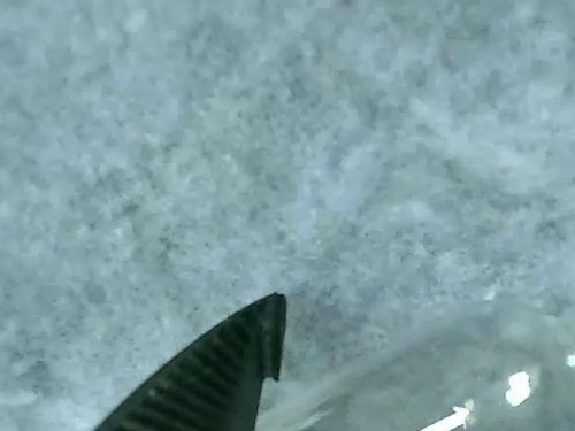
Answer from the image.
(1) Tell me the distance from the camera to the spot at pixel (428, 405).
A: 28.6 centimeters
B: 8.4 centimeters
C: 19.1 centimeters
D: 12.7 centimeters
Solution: D
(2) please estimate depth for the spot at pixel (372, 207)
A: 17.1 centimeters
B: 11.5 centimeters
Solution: B
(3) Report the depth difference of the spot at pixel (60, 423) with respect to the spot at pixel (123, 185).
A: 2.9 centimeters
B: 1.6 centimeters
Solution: A
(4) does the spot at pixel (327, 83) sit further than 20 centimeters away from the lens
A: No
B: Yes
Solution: A
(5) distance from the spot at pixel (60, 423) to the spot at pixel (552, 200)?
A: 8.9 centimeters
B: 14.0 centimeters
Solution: B
